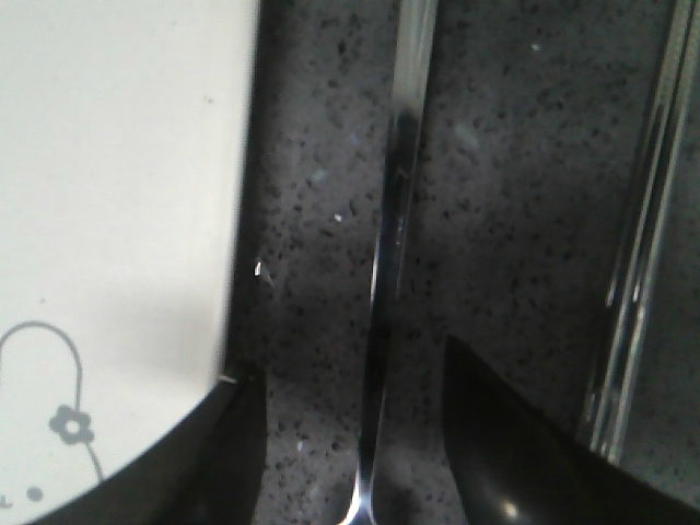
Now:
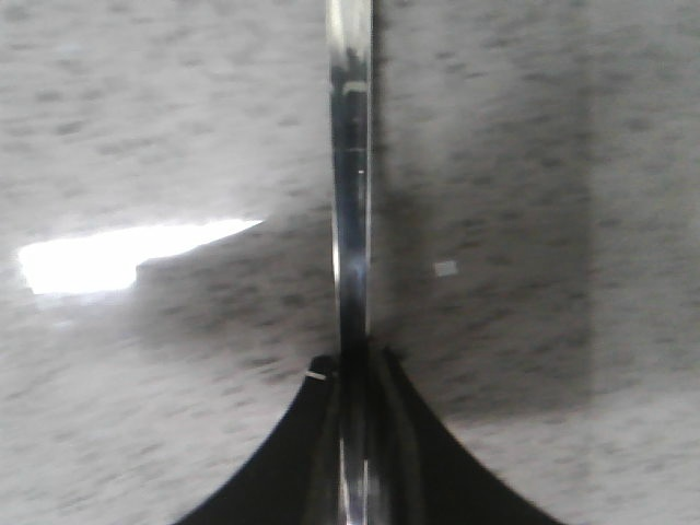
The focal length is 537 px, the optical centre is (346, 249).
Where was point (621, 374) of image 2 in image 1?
out of view
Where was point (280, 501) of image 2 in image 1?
on the gripper
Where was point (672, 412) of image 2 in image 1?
out of view
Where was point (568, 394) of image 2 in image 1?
out of view
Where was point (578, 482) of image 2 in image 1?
out of view
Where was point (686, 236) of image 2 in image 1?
out of view
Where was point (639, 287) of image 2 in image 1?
out of view
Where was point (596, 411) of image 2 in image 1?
out of view
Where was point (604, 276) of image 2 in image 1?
out of view
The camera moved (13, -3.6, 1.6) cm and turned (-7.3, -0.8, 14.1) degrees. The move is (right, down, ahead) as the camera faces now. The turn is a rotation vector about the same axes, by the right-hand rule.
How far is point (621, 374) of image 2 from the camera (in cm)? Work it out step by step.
Same point in image 1: out of view, so can't triangulate
Depth ≈ 12.7 cm
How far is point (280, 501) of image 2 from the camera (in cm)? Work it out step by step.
Same point in image 1: it moves with the camera, so can't triangulate
Depth ≈ 6.5 cm
